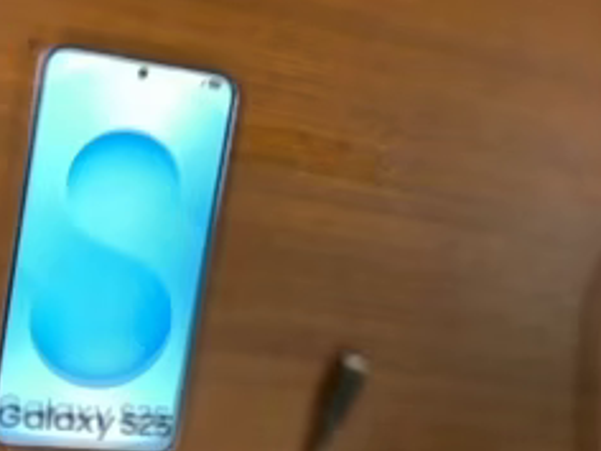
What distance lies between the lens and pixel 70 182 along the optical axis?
28.6 cm

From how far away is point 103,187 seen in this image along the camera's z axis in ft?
0.950

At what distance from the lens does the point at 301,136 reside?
315 mm

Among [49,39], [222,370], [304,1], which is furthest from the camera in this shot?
[222,370]

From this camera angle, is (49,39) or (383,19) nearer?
(49,39)

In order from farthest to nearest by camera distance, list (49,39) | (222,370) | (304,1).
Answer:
1. (222,370)
2. (304,1)
3. (49,39)

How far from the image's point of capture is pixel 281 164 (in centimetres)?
31.6

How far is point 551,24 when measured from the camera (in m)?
0.339

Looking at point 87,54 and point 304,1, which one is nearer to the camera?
point 87,54

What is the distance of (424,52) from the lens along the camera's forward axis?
324mm

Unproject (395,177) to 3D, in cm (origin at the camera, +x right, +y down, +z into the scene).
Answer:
(3.8, -2.0, 33.2)

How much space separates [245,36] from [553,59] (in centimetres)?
13.2

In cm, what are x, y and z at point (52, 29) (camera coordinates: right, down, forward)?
(-8.6, -6.8, 27.8)

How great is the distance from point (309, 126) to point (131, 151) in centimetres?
6.9

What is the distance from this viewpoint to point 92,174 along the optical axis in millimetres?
288

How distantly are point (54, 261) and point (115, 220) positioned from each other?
0.026m

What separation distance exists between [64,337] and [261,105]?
111 mm

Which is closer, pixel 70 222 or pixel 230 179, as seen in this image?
pixel 70 222

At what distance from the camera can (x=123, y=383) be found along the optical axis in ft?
1.010

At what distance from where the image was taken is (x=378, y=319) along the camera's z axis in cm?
34.4

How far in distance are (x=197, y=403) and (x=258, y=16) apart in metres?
0.151

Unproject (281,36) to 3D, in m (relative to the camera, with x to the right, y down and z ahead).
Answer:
(-0.007, -0.071, 0.304)

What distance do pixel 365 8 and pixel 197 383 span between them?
158 mm
